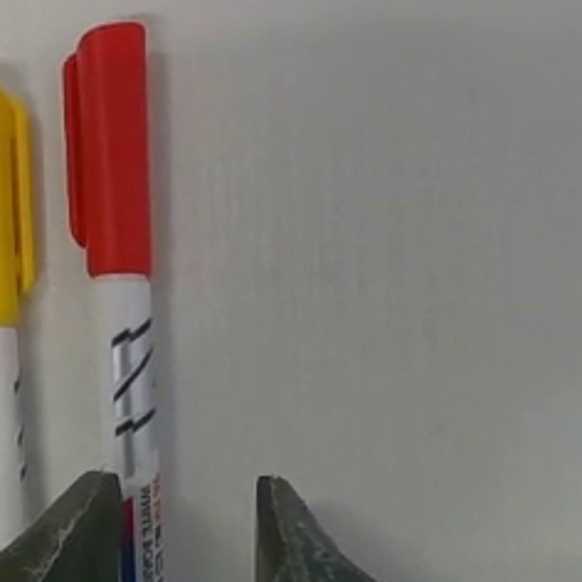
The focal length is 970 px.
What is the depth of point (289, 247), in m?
0.17
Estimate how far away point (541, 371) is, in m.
0.17
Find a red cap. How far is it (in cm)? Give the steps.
Pixel: (107, 70)
Edges: (104, 26), (110, 272)
Size in pixels = √((110 − 104)² + (272 − 26)²) = 246 px
Actual size ≈ 4.1 cm
Depth = focal length × actual size ÷ size in pixels = 970 × 4.1 ÷ 246 = 16.2 cm
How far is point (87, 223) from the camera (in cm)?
16.2
